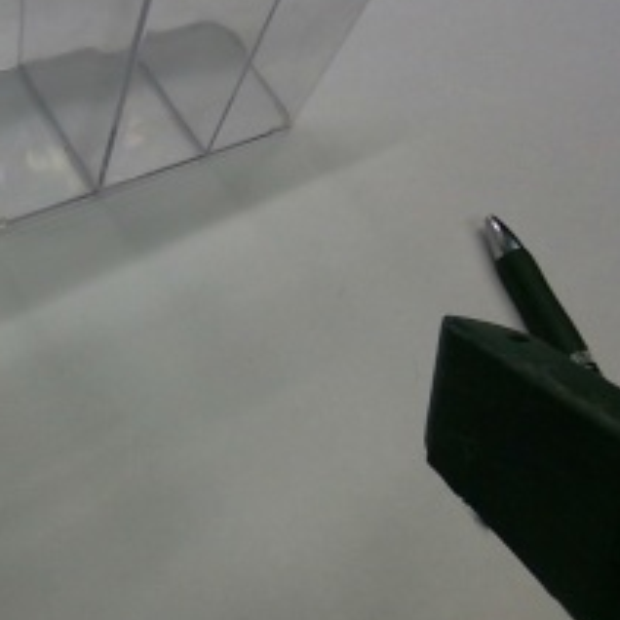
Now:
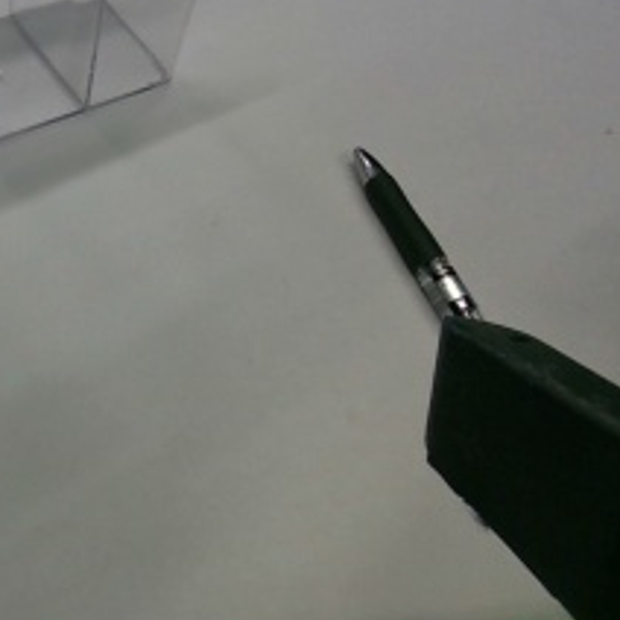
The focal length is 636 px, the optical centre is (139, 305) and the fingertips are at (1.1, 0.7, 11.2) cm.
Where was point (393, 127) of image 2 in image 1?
[528, 192]
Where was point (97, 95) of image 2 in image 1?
[222, 138]
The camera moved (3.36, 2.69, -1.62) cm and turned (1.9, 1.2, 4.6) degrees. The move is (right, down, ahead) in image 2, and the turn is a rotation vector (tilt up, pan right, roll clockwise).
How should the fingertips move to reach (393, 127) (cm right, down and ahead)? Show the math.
Match in image 1: (528, 192)
Lens distortion: small
With the camera's turn undone = (528, 192) rotated by (-1.9, -1.2, -4.6) degrees = (498, 185)
Parallax in x = 498 - 393 = 105 px
Pixels from centre = 498 - 139 = 359 px
Depth = (focal length · move right - pixels from centre · move ahead) / parallax = (636 · 3.36 - 359 · (-1.62)) / 105 = (2136.96 - (-581.58)) / 105 = 2718.54 / 105 = 25.9 cm
Right of the camera = (x - centre x) · depth / focal length = (393 - 139) · 25.9 / 636 = 10.3 cm
Down from the camera = (y - centre y) · depth / focal length = (127 - 305) · 25.9 / 636 = -7.2 cm
From the fingertips = (right, down, depth) - fingertips = (10.3, -7.2, 25.9) - (1.1, 0.7, 11.2) = (9.2, -7.9, 14.7) cm
If I closed now, would that point be between the fingertips? no
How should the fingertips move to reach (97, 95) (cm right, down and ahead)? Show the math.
Match in image 1: (222, 138)
Lens distortion: small
With the camera's turn undone = (222, 138) rotated by (-1.9, -1.2, -4.6) degrees = (195, 155)
Parallax in x = 195 - 97 = 98 px
Pixels from centre = 195 - 139 = 56 px
Depth = (focal length · move right - pixels from centre · move ahead) / parallax = (636 · 3.36 - 56 · (-1.62)) / 98 = (2136.96 - (-90.72)) / 98 = 2227.68 / 98 = 22.7 cm
Right of the camera = (x - centre x) · depth / focal length = (97 - 139) · 22.7 / 636 = -1.5 cm
Down from the camera = (y - centre y) · depth / focal length = (95 - 305) · 22.7 / 636 = -7.5 cm
From the fingertips = (right, down, depth) - fingertips = (-1.5, -7.5, 22.7) - (1.1, 0.7, 11.2) = (-2.6, -8.2, 11.5) cm
If I closed now, would that point be between the fingertips? no
